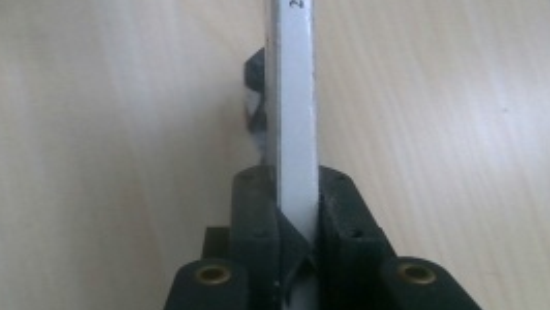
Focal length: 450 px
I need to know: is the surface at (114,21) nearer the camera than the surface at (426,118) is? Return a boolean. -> true
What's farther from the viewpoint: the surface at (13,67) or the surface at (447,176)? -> Probably the surface at (447,176).
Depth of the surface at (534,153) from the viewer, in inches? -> The surface at (534,153) sits about 14.7 inches away.
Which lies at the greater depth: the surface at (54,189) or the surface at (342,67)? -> It would be the surface at (342,67).
